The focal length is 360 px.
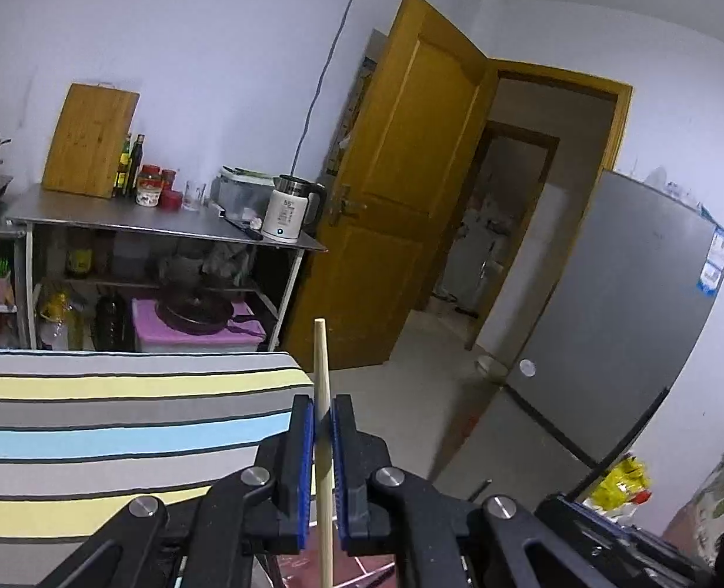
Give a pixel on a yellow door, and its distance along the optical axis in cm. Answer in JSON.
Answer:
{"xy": [406, 176], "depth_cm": 165.8}

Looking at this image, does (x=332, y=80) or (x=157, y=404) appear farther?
(x=332, y=80)

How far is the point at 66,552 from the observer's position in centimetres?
18.0

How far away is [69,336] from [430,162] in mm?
1841

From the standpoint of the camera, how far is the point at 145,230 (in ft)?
3.199

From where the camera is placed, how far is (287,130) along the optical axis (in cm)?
156.5

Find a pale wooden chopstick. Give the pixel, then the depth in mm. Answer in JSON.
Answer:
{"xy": [323, 465], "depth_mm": 110}

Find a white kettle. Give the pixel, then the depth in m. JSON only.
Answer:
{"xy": [291, 209], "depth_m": 1.269}

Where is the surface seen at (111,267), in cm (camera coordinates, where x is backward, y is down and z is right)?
(-121.5, -11.9, -101.3)

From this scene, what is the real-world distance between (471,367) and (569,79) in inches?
86.63

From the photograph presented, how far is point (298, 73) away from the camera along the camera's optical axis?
144.5 centimetres

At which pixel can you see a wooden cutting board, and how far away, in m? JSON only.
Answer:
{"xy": [91, 135], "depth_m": 0.996}

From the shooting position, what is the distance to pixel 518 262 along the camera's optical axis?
2838 millimetres

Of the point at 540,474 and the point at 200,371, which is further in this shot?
the point at 540,474

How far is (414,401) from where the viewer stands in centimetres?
203.6

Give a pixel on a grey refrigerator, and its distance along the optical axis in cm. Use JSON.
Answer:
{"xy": [623, 311], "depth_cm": 82.9}

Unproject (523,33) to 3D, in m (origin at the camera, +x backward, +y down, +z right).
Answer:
(-1.529, -1.503, 0.979)

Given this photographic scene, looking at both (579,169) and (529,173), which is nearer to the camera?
(579,169)

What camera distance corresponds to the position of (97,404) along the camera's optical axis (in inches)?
14.36

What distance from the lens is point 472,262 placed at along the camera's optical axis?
384.7cm

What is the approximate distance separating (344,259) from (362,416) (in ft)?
2.546

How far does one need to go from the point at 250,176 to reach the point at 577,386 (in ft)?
4.561

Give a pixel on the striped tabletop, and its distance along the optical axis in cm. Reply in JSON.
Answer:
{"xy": [35, 430], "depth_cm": 27.3}
